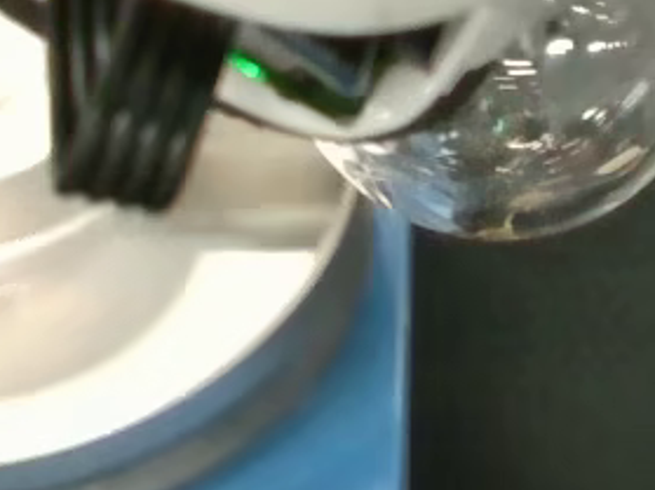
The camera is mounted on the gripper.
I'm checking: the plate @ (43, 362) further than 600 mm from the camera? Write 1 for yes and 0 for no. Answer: 0
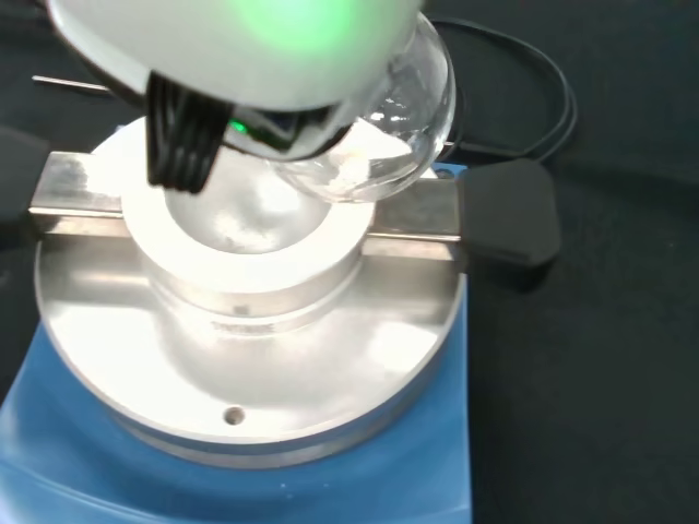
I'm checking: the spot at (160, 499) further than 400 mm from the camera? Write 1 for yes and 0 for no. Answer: 0
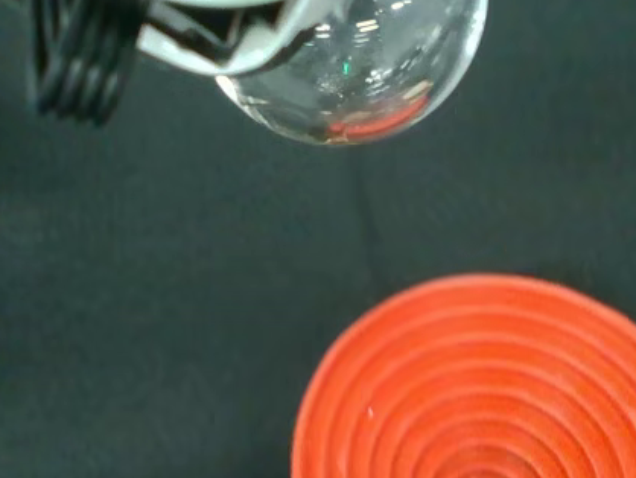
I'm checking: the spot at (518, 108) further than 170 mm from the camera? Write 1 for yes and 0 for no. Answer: 1
